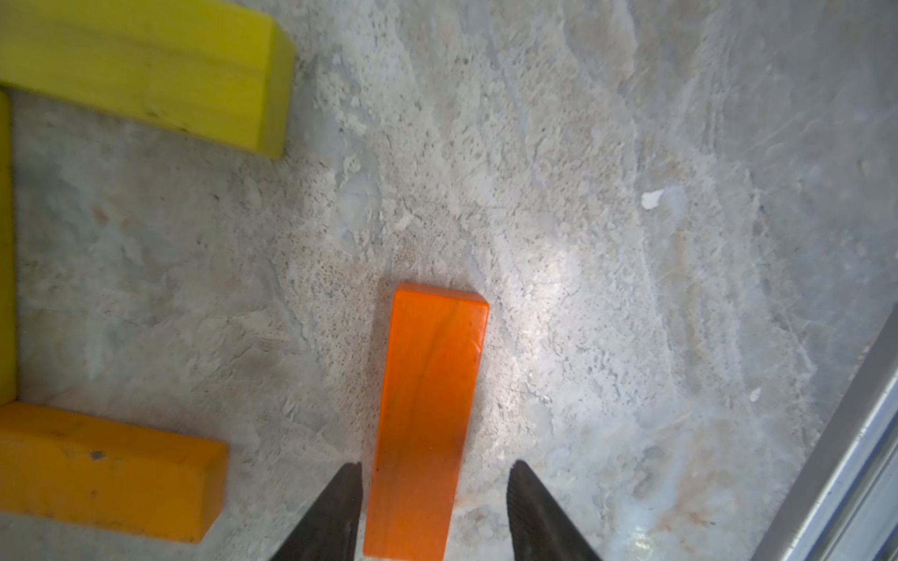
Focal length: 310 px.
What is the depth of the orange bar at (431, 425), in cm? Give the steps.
Real size ≈ 2.8 cm
Edge pixels: (379, 419), (467, 430)
Size in pixels = √((467 - 379)² + (430 - 419)²) = 89 px
Distance from the camera = focal length · real size / size in pixels = 310 · 2.8 / 89 = 9.8 cm
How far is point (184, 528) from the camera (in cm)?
10.2
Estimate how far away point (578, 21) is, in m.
0.089
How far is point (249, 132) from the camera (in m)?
0.079
